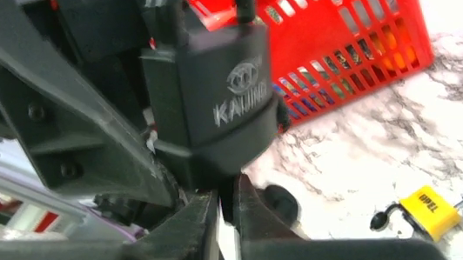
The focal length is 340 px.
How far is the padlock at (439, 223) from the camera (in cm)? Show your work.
True size ≈ 4.2 cm
Endpoints: (439, 240), (440, 196)
Apparent size = √((440 − 439)² + (240 − 196)²) = 44 px
Depth = focal length × true size ÷ apparent size = 340 × 4.2 ÷ 44 = 32.5 cm
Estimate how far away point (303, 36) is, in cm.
38.5
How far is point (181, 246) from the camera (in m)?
0.073
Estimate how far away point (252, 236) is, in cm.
8.0
